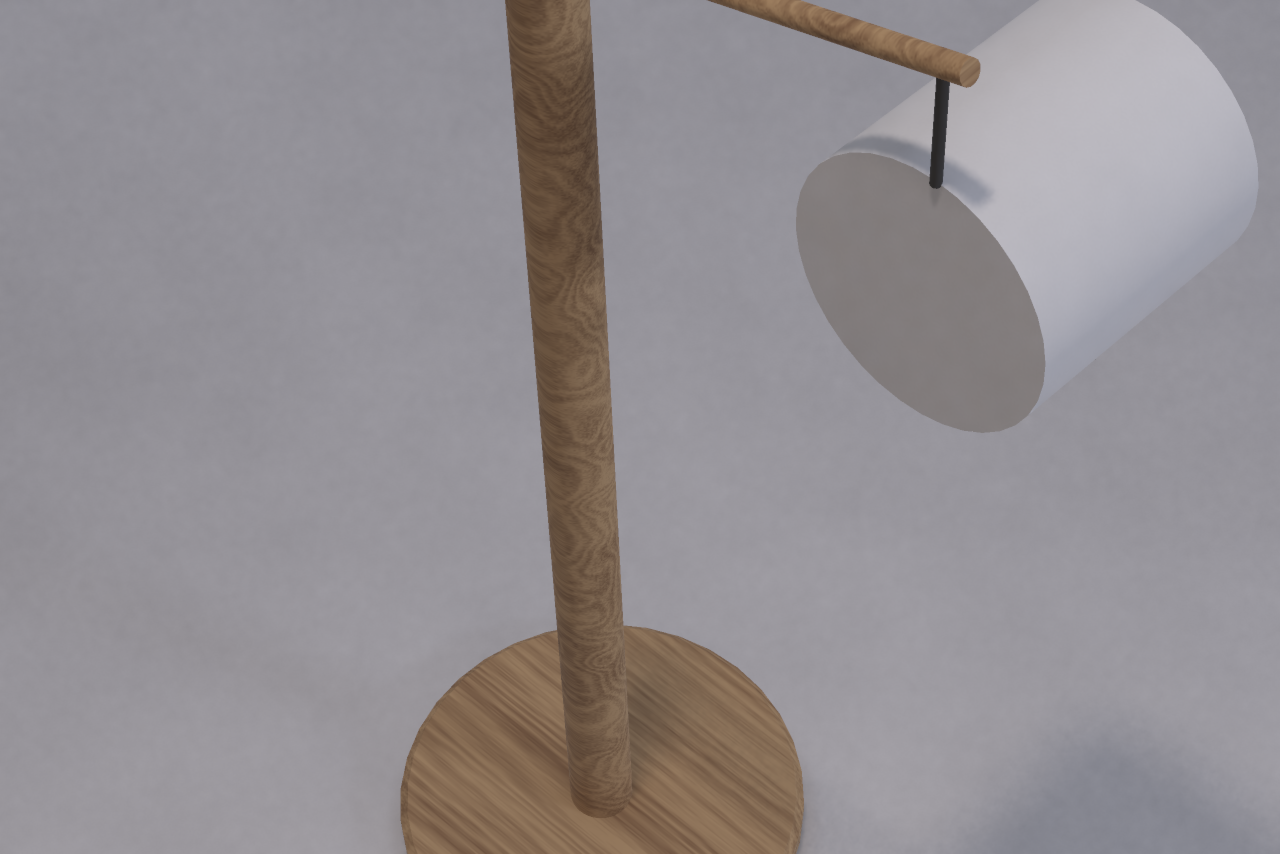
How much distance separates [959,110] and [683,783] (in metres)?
0.48

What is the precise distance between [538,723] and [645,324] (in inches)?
8.22

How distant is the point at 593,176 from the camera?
3.327 feet

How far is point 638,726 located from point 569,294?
32.6 centimetres

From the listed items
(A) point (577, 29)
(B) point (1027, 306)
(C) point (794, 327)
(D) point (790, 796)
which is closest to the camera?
(B) point (1027, 306)

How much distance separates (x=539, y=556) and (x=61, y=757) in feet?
0.68

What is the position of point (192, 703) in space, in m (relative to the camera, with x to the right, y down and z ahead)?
(-0.176, 0.109, 1.363)

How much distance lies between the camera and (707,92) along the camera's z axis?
1.54m

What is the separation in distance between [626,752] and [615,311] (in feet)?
0.83

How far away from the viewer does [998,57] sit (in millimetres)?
915

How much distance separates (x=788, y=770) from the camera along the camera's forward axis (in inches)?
52.06

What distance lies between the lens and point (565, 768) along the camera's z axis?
4.348 ft

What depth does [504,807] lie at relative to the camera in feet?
4.32

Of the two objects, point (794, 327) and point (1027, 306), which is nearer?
point (1027, 306)

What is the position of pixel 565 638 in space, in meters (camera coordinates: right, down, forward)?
(-0.026, 0.074, 1.215)

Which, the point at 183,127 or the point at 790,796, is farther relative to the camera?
the point at 183,127

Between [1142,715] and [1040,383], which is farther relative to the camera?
[1142,715]

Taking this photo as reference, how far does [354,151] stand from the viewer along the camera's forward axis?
1.53 meters

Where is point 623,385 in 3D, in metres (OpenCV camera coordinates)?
(-0.007, -0.017, 1.449)

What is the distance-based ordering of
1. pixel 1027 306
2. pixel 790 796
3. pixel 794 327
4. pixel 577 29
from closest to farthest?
1. pixel 1027 306
2. pixel 577 29
3. pixel 790 796
4. pixel 794 327

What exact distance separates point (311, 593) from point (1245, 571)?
375 millimetres

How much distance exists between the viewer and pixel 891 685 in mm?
1360

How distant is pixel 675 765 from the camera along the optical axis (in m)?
1.32
